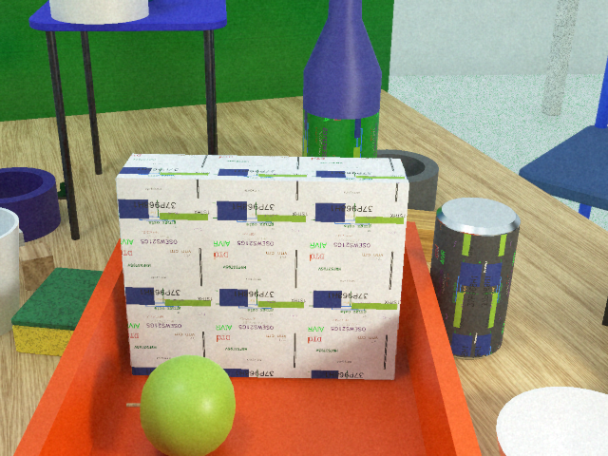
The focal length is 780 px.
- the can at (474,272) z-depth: 60.5 cm
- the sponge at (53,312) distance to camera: 63.9 cm
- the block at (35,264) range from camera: 72.6 cm
